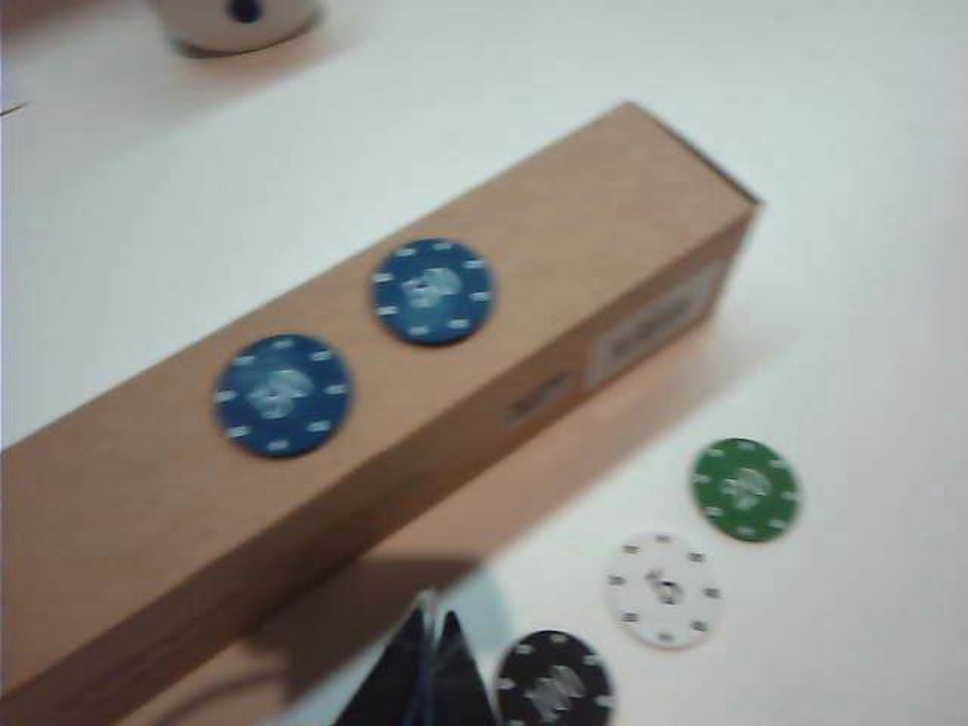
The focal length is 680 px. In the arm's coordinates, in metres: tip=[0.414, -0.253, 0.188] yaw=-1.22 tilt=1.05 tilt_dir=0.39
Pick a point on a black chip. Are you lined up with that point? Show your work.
Black chip: at (557, 676)
Spot straight below the gripper: (496, 720)
Error right in the image ≈ 0.020 m
Error up in the image ≈ 0.013 m
Image right, in the arm's axes = (cos(yaw), sin(yaw)) = (cos(-1.22), sin(-1.22)) = (0.344, -0.939)
Image up, in the arm's axes = (-sin(yaw), cos(yaw)) = (0.939, 0.344)
Move = error right * image right + error up * image up = 0.020 * (0.344, -0.939) + 0.013 * (0.939, 0.344) = (0.019, -0.014) m
New position = tip + move = (0.414, -0.253) + (0.019, -0.014) = (0.433, -0.267) m
Length of the move = sqrt(0.019^2 + (-0.014)^2) = 0.024 m
Lined up (within 0.02 m)? 0.024 >= 0.02, so no
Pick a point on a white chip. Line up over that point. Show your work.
White chip: at (661, 587)
Spot straight below the gripper: (496, 720)
Error right in the image ≈ 0.057 m
Error up in the image ≈ 0.042 m
Image right, in the arm's axes = (cos(yaw), sin(yaw)) = (cos(-1.22), sin(-1.22)) = (0.344, -0.939)
Image up, in the arm's axes = (-sin(yaw), cos(yaw)) = (0.939, 0.344)
Move = error right * image right + error up * image up = 0.057 * (0.344, -0.939) + 0.042 * (0.939, 0.344) = (0.059, -0.039) m
New position = tip + move = (0.414, -0.253) + (0.059, -0.039) = (0.473, -0.292) m
Length of the move = sqrt(0.059^2 + (-0.039)^2) = 0.071 m
Lined up to begin with (within 0.02 m)? 0.071 >= 0.02, so no
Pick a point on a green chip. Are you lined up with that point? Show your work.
Green chip: at (744, 486)
Spot straight below the gripper: (496, 720)
Error right in the image ≈ 0.091 m
Error up in the image ≈ 0.078 m
Image right, in the arm's axes = (cos(yaw), sin(yaw)) = (cos(-1.22), sin(-1.22)) = (0.344, -0.939)
Image up, in the arm's axes = (-sin(yaw), cos(yaw)) = (0.939, 0.344)
Move = error right * image right + error up * image up = 0.091 * (0.344, -0.939) + 0.078 * (0.939, 0.344) = (0.105, -0.059) m
New position = tip + move = (0.414, -0.253) + (0.105, -0.059) = (0.519, -0.312) m
Length of the move = sqrt(0.105^2 + (-0.059)^2) = 0.120 m
Lined up (within 0.02 m)? 0.120 >= 0.02, so no
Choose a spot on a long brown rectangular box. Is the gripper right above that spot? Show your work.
Long brown rectangular box: at (592, 198)
Spot straight below the gripper: (496, 720)
Error right in the image ≈ 0.034 m
Error up in the image ≈ 0.152 m
Image right, in the arm's axes = (cos(yaw), sin(yaw)) = (cos(-1.22), sin(-1.22)) = (0.344, -0.939)
Image up, in the arm's axes = (-sin(yaw), cos(yaw)) = (0.939, 0.344)
Move = error right * image right + error up * image up = 0.034 * (0.344, -0.939) + 0.152 * (0.939, 0.344) = (0.154, 0.020) m
New position = tip + move = (0.414, -0.253) + (0.154, 0.020) = (0.568, -0.233) m
Length of the move = sqrt(0.154^2 + 0.020^2) = 0.155 m
Lined up (within 0.02 m)? 0.155 >= 0.02, so no
